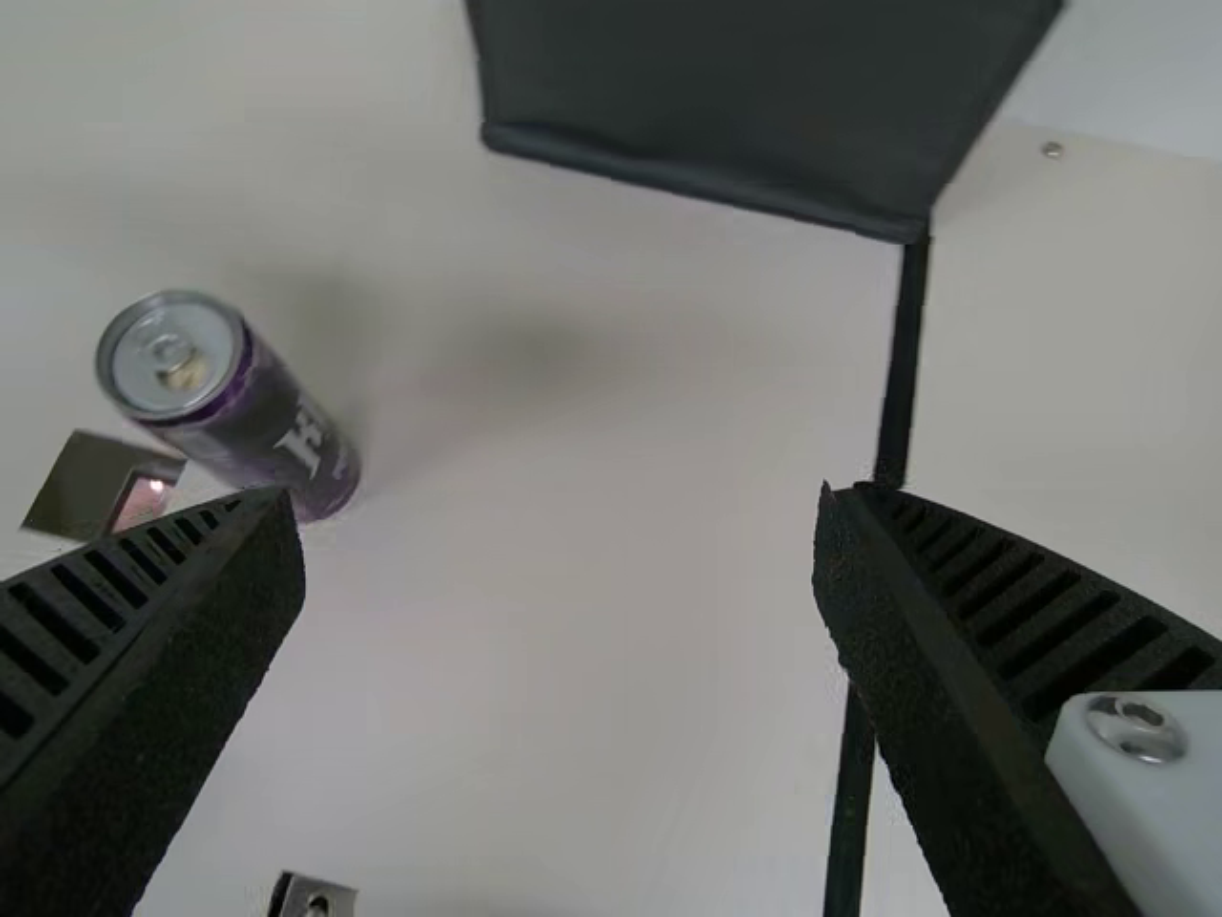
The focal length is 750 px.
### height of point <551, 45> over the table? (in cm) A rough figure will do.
about 9 centimetres

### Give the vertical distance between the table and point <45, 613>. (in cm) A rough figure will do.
about 33 centimetres

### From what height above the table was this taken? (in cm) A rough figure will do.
about 41 centimetres

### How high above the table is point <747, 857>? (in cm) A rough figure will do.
about 0 centimetres

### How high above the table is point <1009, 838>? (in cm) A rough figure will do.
about 34 centimetres

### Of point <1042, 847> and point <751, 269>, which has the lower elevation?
point <751, 269>

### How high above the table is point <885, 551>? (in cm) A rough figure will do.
about 32 centimetres

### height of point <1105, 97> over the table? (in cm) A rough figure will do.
about 3 centimetres

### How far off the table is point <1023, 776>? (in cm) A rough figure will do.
about 34 centimetres

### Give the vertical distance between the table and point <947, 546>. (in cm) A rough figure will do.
about 32 centimetres

